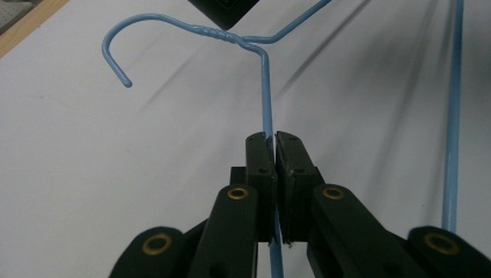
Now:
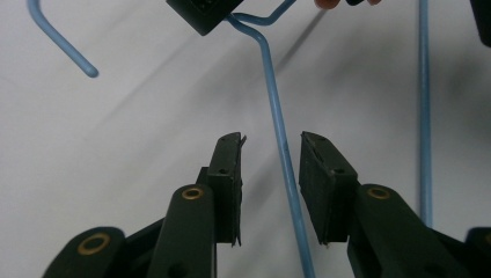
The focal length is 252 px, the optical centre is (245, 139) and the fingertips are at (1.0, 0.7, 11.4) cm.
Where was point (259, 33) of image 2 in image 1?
[263, 48]
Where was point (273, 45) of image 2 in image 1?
[276, 59]
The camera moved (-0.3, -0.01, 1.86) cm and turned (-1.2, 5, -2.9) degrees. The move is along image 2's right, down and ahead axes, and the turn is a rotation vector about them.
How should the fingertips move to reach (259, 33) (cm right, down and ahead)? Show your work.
Same point in image 1: (263, 48)
Lens distortion: small, but there's too little parallax to triangulate reliably
Estimated depth ≈ 16.0 cm
Right of the camera = (x - centre x) * depth / focal length = (259 - 245) * 16.0 / 252 = 0.9 cm
Down from the camera = (y - centre y) * depth / focal length = (33 - 139) * 16.0 / 252 = -6.7 cm
From the fingertips = (right, down, depth) - fingertips = (0.9, -6.7, 16.0) - (1.0, 0.7, 11.4) = (-0.1, -7.4, 4.6) cm
Between the fingers? no
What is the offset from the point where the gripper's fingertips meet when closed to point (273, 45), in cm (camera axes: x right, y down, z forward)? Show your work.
Same point in image 1: (276, 59)
Lens distortion: small, but there's too little parallax to triangulate reliably
Estimated depth ≈ 16.7 cm
Right of the camera = (x - centre x) * depth / focal length = (273 - 245) * 16.7 / 252 = 1.9 cm
Down from the camera = (y - centre y) * depth / focal length = (45 - 139) * 16.7 / 252 = -6.2 cm
From the fingertips = (right, down, depth) - fingertips = (1.9, -6.2, 16.7) - (1.0, 0.7, 11.4) = (0.9, -6.9, 5.3) cm
Between the fingers? no
